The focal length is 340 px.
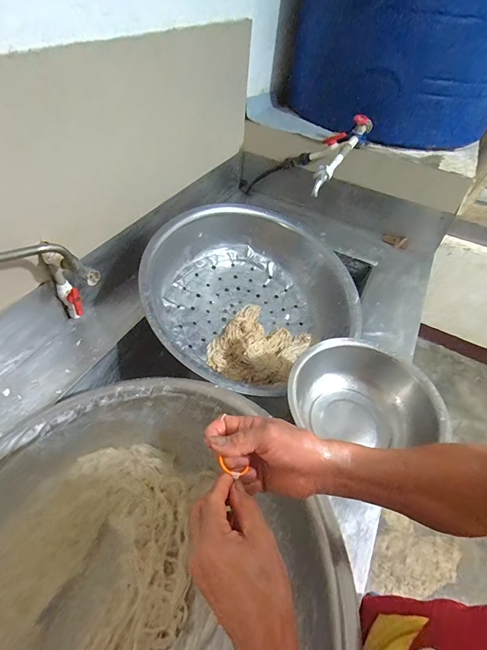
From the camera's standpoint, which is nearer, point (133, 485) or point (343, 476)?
point (343, 476)

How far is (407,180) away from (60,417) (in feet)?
4.48

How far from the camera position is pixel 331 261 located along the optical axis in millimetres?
1167

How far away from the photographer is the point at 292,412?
0.71 m

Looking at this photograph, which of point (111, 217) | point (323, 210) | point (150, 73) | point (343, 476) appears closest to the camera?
point (343, 476)

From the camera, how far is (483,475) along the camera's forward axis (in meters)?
0.36

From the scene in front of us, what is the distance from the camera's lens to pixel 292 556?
1.929ft

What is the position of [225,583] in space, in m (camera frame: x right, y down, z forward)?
(-0.014, 0.205, 0.271)

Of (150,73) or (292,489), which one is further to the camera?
(150,73)

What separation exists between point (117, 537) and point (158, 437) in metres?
0.21

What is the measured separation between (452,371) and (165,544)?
2055 millimetres

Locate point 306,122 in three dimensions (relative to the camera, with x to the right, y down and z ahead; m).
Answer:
(0.277, -0.897, 1.509)

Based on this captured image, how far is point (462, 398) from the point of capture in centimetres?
196.9

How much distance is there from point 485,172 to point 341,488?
1.88 m

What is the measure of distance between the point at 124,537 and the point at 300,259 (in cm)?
95.0

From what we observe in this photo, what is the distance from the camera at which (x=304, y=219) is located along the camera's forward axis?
150.0 centimetres

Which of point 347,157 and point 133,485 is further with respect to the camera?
point 347,157

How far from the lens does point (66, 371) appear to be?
856mm

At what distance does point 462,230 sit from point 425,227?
0.56 meters

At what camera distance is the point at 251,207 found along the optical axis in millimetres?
1138

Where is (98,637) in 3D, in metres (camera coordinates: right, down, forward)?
(-0.232, 0.499, 0.545)

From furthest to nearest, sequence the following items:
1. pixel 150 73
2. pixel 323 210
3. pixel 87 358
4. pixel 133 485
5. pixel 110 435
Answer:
pixel 323 210 → pixel 150 73 → pixel 87 358 → pixel 110 435 → pixel 133 485

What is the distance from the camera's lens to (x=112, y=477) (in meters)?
0.72
